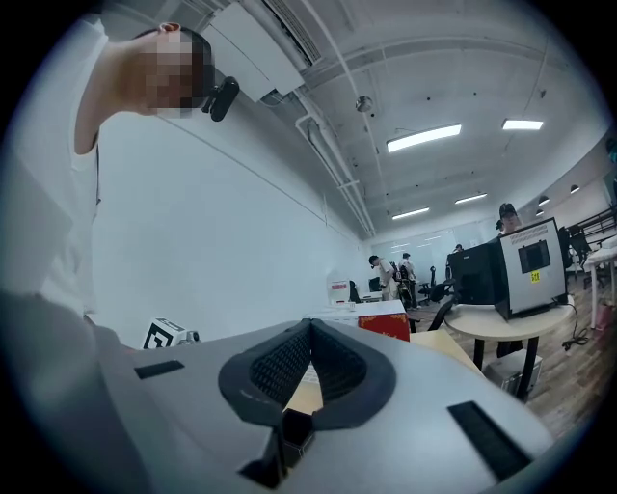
Q1. I need to know: is pixel (202, 321) nearer the camera than pixel (419, 223) is?
A1. yes

Q2. I need to know: is pixel (278, 202) nearer the camera than pixel (417, 265) is?
A2. yes

Q3. I need to know: is pixel (333, 212) nearer the camera than pixel (324, 254) is?
A3. no

Q4. How far does pixel (384, 208) lie from the point of view of this shot? (in metres) No need to be exact.
A4. 5.2

